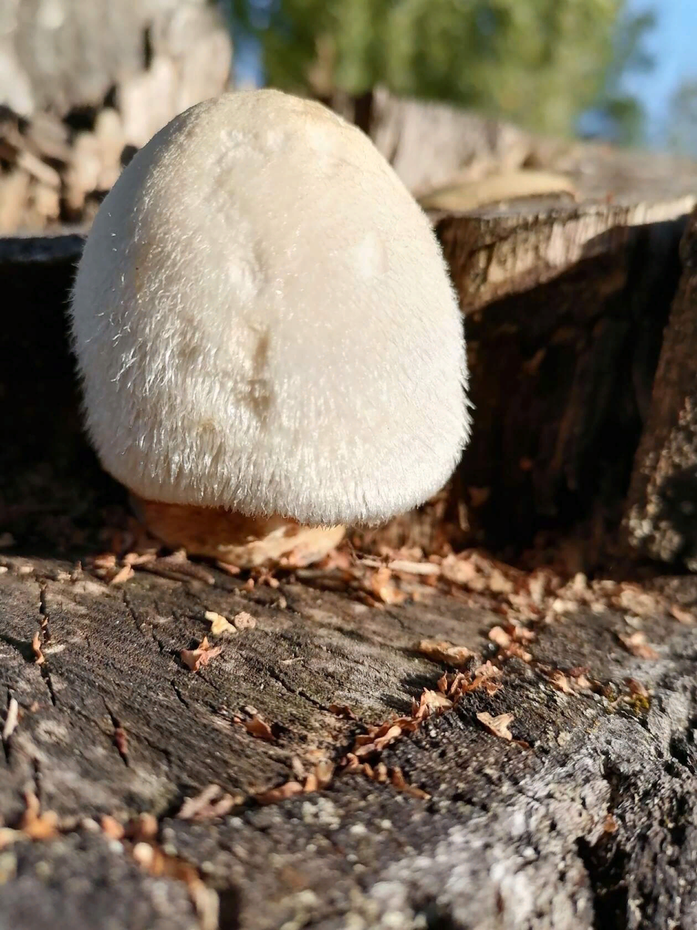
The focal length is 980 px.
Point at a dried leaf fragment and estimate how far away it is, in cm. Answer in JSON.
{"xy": [444, 652], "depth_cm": 12.7}
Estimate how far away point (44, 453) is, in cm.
17.2
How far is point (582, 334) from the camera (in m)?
0.17
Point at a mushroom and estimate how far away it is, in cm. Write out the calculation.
Location: (269, 335)
Edges: (231, 93), (302, 562)
Size in pixels = sqrt((302 - 231)**2 + (562 - 93)**2) = 474 px
Real size ~ 5.9 cm
Distance from the camera = focal length * real size / size in pixels = 980 * 5.9 / 474 = 12.2 cm
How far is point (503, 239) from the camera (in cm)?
16.0
